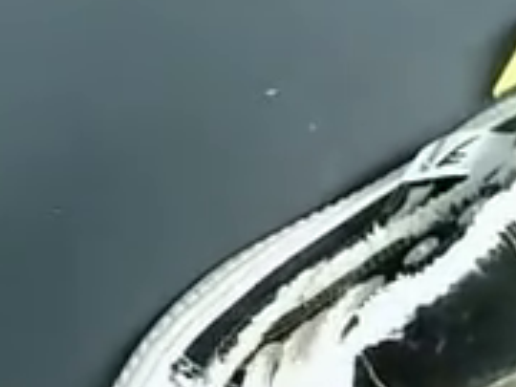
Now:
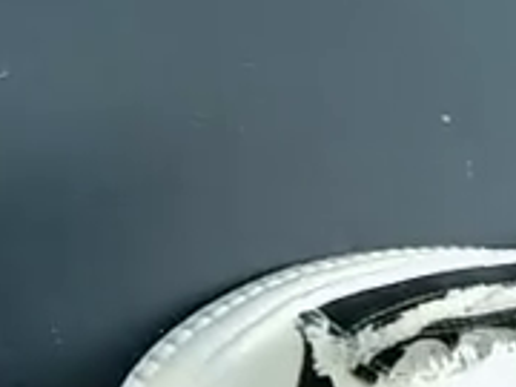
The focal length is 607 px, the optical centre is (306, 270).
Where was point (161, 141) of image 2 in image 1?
[34, 231]
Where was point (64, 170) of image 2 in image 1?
out of view
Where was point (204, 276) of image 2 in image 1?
[110, 322]
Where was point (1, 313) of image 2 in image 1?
out of view
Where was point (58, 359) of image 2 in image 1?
out of view
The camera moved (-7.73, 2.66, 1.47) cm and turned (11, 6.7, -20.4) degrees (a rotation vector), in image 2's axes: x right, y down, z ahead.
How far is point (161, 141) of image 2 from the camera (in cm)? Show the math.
Same point in image 1: (34, 231)
Lens distortion: too large to triangulate
Depth by eye ≈ 19.2 cm
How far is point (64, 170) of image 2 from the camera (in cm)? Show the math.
Same point in image 1: out of view, so can't triangulate
Depth by eye ≈ 18.2 cm
